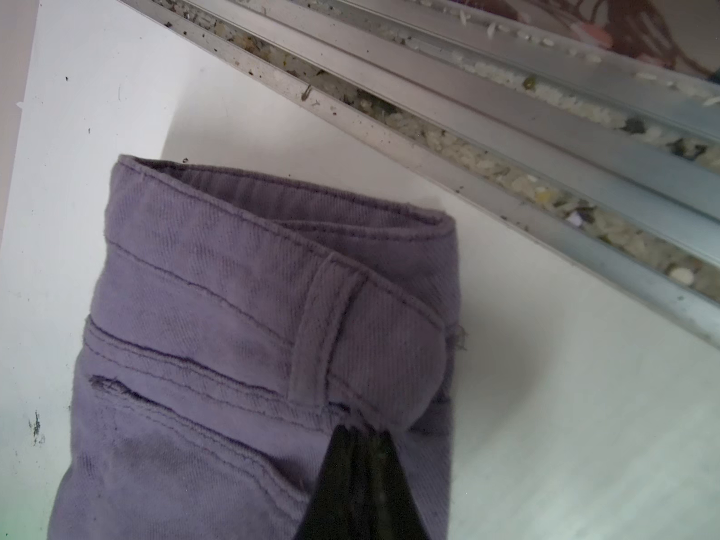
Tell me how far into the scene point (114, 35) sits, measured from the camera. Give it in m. 0.189 m.
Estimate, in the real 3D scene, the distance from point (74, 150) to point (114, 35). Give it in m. 0.083 m.
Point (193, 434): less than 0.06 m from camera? No.
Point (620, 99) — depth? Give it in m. 0.119 m.
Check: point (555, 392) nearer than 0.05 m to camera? No.
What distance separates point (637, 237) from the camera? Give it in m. 0.097 m.
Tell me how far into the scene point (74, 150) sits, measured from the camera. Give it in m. 0.220 m.
